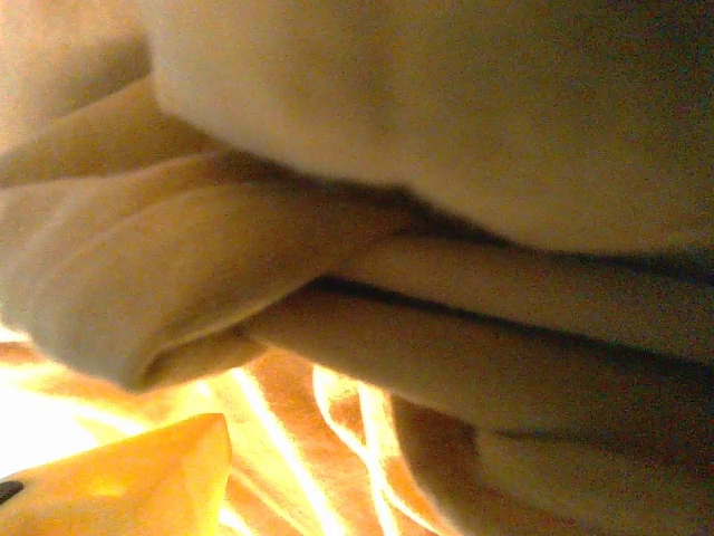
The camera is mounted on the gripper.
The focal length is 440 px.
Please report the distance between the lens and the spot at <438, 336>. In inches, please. roughly 3 inches
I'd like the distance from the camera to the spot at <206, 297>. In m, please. roughly 0.07 metres
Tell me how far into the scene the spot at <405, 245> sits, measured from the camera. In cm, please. roughly 7 centimetres
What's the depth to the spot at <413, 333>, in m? roughly 0.07 metres
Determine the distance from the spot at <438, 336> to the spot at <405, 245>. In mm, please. roughly 15 millimetres
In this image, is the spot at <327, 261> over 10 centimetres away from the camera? no
